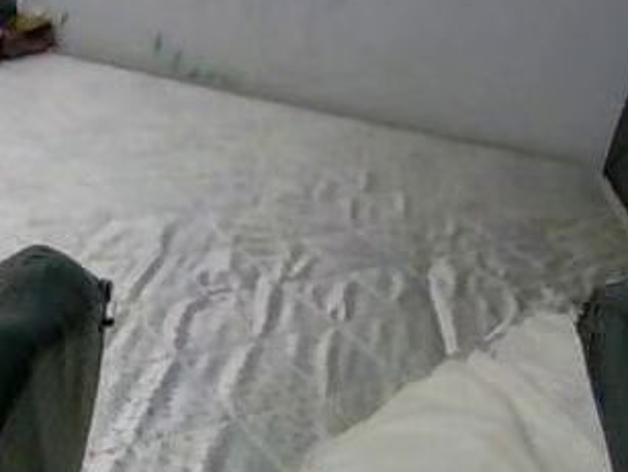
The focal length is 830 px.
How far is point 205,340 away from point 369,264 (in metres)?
0.29

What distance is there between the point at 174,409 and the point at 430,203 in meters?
0.65

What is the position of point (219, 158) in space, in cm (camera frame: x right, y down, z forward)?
(-14.3, -11.7, 126.9)

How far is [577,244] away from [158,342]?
679 millimetres

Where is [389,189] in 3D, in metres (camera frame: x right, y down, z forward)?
(0.114, -0.070, 1.283)

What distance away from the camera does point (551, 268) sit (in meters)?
1.13

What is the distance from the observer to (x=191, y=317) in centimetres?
85.7

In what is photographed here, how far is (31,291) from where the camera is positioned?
84mm

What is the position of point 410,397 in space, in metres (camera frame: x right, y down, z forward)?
(0.065, 0.111, 0.574)

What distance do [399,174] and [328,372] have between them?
58.8 cm

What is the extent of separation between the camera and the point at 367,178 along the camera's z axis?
1.30 m

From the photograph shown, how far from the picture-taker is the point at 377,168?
1.34m

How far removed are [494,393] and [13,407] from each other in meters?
0.51

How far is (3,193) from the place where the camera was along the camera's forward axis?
3.366 ft

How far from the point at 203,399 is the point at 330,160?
26.51 inches

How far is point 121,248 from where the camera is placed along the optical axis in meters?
0.96

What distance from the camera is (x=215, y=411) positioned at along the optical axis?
0.73 m

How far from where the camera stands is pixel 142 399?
2.371ft
